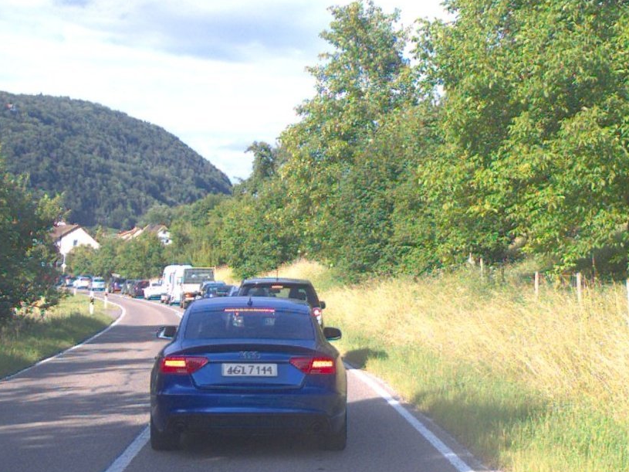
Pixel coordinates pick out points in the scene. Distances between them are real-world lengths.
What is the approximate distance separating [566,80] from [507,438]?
18237mm

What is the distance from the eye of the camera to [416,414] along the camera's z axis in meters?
15.0

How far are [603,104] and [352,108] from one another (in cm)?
3438

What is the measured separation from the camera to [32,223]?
35.6m

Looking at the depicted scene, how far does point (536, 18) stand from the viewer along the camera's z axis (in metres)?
27.8

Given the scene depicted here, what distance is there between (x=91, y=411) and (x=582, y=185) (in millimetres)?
15487

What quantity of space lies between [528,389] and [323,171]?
148 feet

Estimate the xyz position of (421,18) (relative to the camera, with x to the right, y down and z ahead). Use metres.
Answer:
(2.65, -5.16, 31.14)

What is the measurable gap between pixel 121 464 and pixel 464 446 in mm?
3453

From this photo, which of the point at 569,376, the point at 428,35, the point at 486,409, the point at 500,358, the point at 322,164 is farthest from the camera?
the point at 322,164

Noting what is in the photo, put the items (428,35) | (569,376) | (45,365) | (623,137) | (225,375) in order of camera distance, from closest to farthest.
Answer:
(225,375) → (569,376) → (45,365) → (623,137) → (428,35)

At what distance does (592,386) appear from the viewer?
14303 millimetres

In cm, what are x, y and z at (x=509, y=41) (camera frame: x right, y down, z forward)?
(469, -444, 2995)

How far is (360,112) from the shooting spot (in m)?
60.7

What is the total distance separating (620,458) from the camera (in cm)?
978

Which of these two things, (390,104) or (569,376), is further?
(390,104)

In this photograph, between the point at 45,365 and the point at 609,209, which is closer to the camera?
the point at 45,365

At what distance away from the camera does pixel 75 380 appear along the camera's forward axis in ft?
64.3

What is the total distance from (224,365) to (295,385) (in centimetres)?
63

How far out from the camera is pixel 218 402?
416 inches

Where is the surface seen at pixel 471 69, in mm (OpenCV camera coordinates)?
(3536, -3563, 28051)

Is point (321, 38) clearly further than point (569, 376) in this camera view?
Yes

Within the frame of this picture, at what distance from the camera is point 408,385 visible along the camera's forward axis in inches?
704
